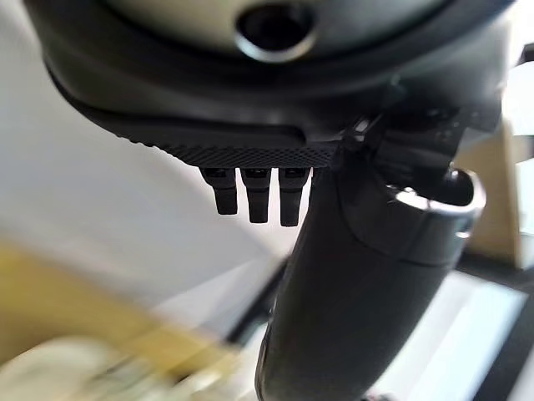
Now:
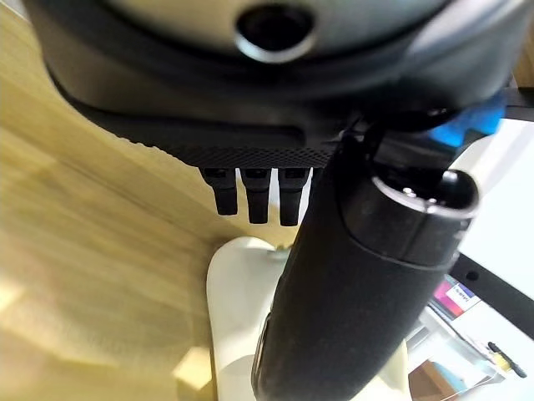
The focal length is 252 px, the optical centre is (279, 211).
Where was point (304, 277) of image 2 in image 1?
on the gripper
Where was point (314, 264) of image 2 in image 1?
on the gripper
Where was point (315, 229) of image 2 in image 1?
on the gripper
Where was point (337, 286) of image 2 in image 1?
on the gripper
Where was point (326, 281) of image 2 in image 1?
on the gripper
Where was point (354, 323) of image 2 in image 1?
on the gripper
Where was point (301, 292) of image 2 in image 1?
on the gripper
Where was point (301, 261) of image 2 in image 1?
on the gripper
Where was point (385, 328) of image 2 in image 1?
on the gripper
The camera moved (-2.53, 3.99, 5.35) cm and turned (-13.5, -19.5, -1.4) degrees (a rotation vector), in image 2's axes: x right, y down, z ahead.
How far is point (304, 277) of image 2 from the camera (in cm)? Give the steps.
In image 1: it moves with the camera, so can't triangulate
Depth by eye ≈ 6.9 cm
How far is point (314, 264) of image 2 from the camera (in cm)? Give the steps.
In image 1: it moves with the camera, so can't triangulate
Depth by eye ≈ 6.5 cm
